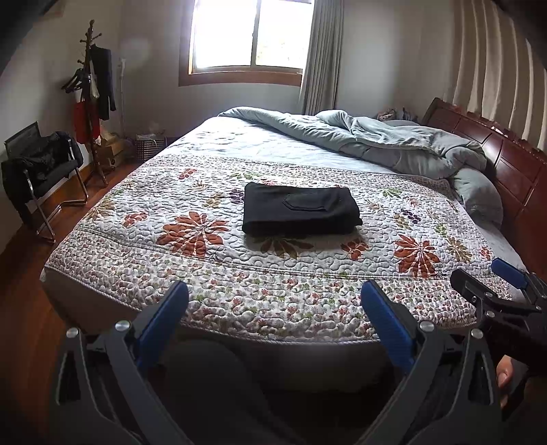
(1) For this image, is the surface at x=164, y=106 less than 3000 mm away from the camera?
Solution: Yes
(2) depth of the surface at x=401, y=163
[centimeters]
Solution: 96.2 cm
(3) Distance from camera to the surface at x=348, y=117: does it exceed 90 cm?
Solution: Yes
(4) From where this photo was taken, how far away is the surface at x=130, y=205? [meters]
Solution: 0.557 m
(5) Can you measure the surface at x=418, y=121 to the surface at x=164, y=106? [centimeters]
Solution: 284.8 cm
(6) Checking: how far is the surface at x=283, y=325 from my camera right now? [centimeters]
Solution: 34.4 cm
